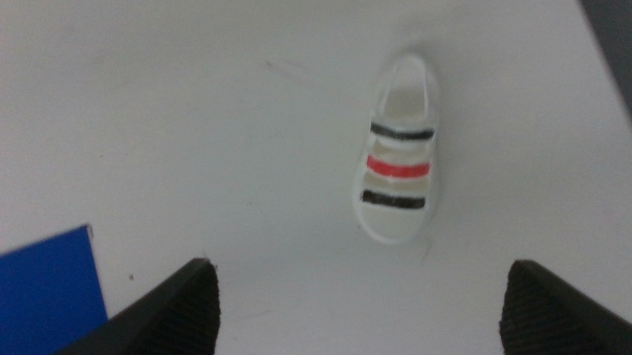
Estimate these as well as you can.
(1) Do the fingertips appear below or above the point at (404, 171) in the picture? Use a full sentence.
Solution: The fingertips appear below the point at (404, 171) in the picture.
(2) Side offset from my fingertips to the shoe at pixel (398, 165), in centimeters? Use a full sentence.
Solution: For the fingers to line up with the shoe at pixel (398, 165), the hand should shift 3.4 cm right.
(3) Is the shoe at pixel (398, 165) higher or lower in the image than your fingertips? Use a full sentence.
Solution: In the image, the shoe at pixel (398, 165) appears higher than the fingertips.
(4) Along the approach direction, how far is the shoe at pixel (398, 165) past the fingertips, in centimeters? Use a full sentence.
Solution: The gripper's remaining advance to be level with the shoe at pixel (398, 165) is 17.8 cm.
